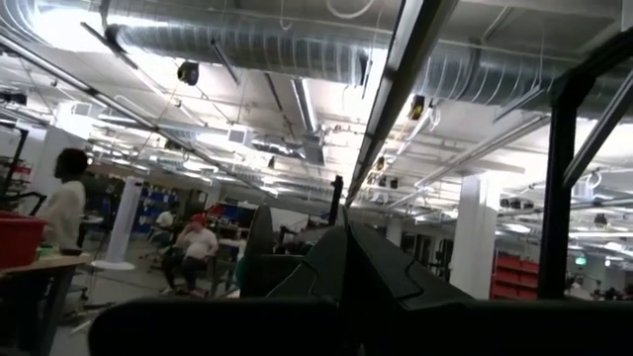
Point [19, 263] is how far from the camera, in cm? 135.5 centimeters.
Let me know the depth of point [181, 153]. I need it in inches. 220.0 inches.
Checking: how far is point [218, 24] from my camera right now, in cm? 250.0 centimeters.
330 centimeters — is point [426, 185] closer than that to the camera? No.
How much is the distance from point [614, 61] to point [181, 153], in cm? 581.5 centimeters.
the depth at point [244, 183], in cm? 567.3 centimeters.
